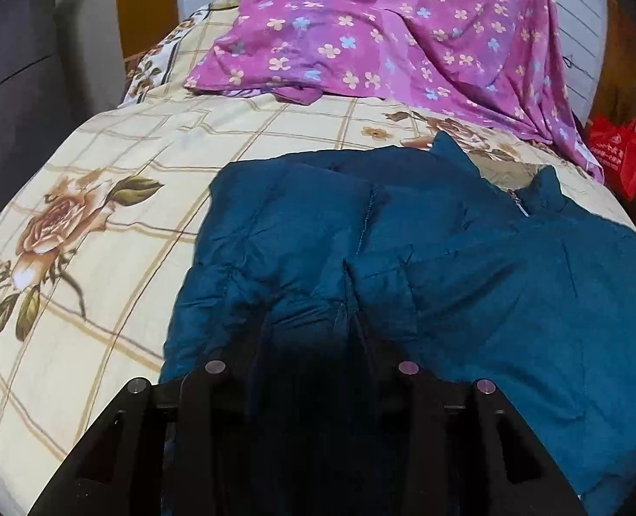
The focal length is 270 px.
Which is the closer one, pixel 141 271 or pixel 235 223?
pixel 235 223

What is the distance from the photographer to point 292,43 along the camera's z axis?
413 mm

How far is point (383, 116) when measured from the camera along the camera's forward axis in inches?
15.11

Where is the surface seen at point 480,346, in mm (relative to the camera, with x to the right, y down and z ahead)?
(78, 42, 106)

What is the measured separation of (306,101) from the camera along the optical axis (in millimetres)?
406

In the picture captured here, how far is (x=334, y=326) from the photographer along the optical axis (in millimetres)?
113

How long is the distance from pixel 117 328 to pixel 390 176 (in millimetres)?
219

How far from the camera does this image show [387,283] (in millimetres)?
121

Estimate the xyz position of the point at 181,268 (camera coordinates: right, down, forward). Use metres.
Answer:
(-0.097, 0.007, 0.172)

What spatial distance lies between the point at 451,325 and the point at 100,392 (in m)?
0.20

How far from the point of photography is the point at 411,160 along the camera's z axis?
207 millimetres

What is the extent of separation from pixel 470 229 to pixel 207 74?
1.944ft

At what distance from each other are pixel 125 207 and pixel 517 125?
0.94 meters

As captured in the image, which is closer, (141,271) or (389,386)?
(389,386)

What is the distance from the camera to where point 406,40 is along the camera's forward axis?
0.51m

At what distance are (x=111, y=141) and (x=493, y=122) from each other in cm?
90.9

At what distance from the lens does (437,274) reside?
0.399 ft

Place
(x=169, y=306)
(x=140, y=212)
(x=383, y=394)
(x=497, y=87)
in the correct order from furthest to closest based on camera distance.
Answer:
1. (x=497, y=87)
2. (x=140, y=212)
3. (x=169, y=306)
4. (x=383, y=394)

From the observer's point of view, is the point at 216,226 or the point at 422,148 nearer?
the point at 216,226

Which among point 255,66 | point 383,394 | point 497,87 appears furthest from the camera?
point 497,87

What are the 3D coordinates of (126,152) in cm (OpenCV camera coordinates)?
(-28.2, -15.6, 29.6)

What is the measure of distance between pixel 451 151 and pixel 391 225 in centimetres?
16.8

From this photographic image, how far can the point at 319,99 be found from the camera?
0.43 m
